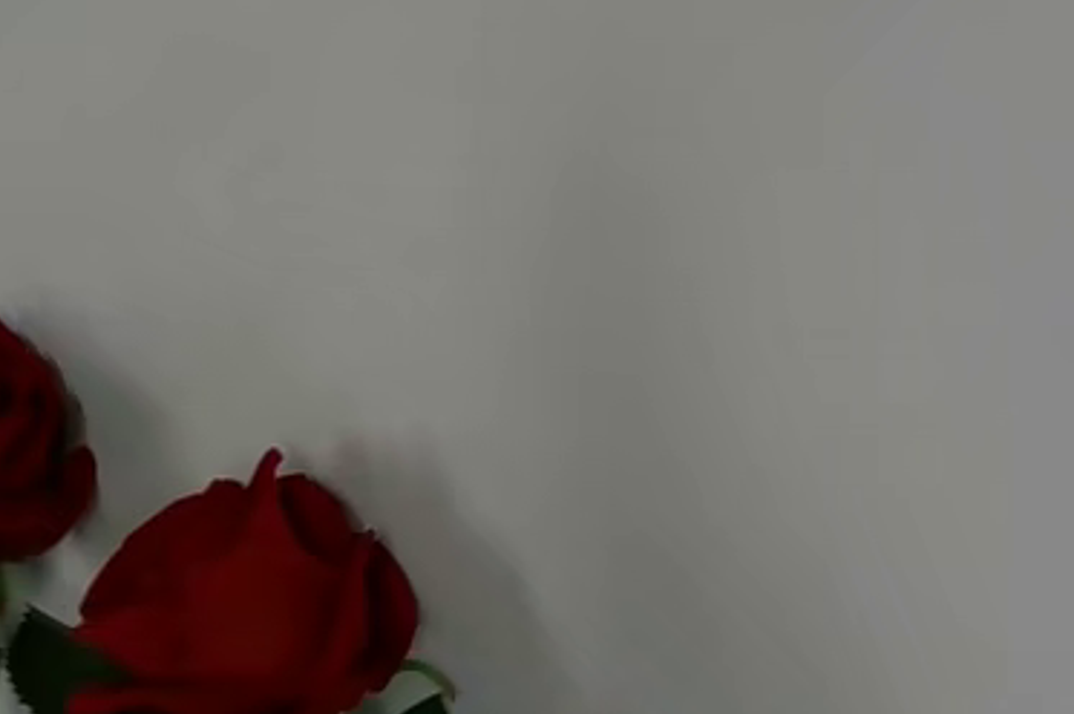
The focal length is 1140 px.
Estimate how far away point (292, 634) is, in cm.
27.8
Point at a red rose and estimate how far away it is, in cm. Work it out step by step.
Pixel: (283, 608)
Edges: (70, 708), (382, 542)
Apparent span = sqrt((382 - 70)**2 + (708 - 542)**2) = 353 px
True span ~ 8.9 cm
Depth = focal length * true span / apparent span = 1140 * 8.9 / 353 = 28.7 cm
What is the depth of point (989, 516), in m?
0.250
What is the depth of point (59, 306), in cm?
34.6
